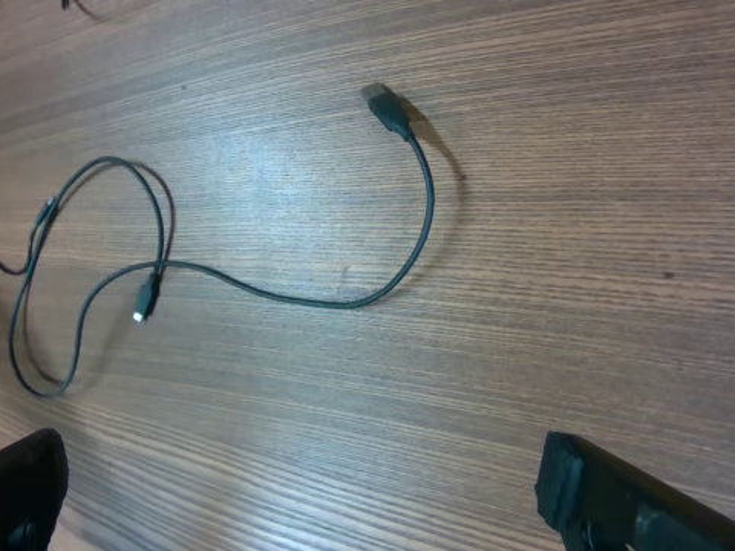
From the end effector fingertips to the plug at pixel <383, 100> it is 0.248 meters.
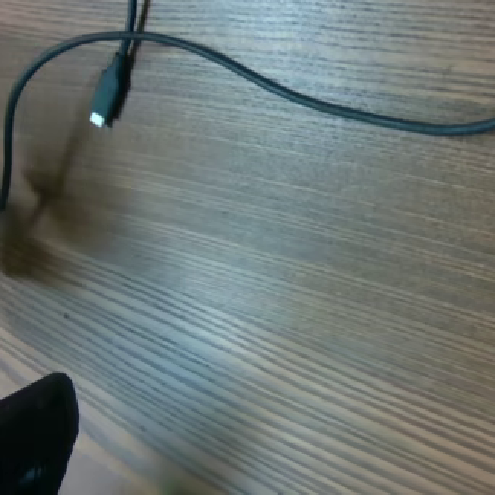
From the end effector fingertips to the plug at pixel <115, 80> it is 0.213 meters.
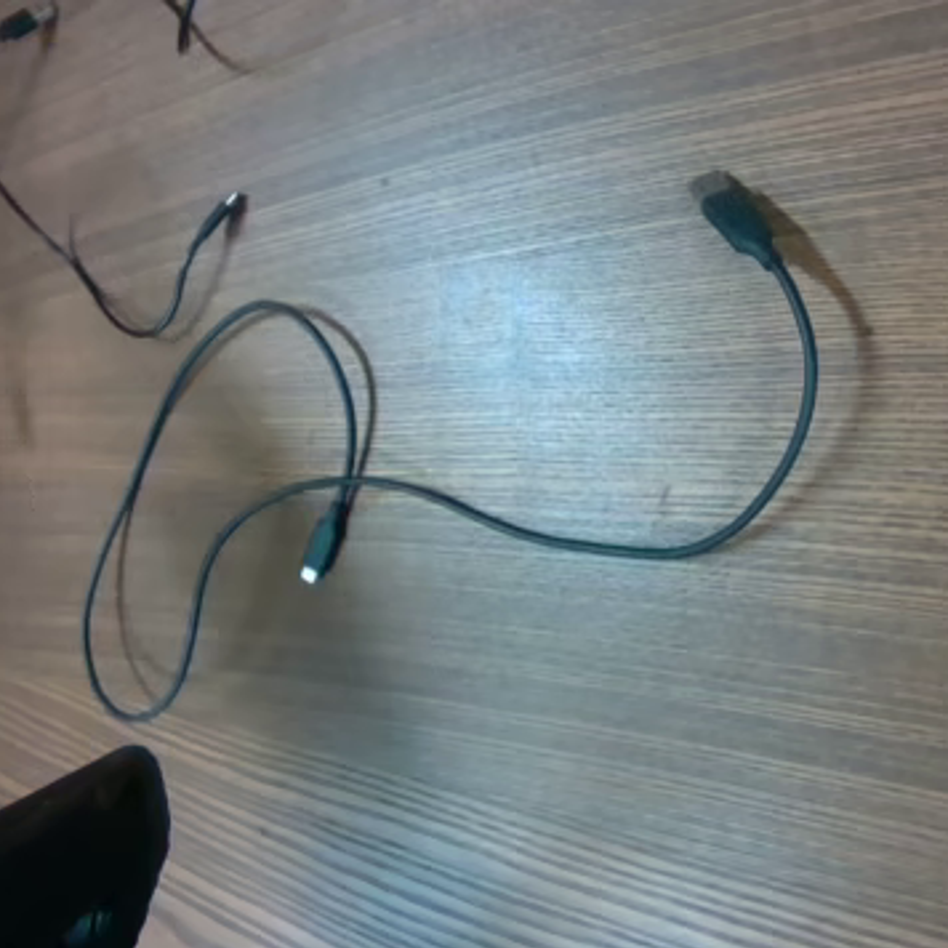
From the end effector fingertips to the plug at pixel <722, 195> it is 0.251 meters.
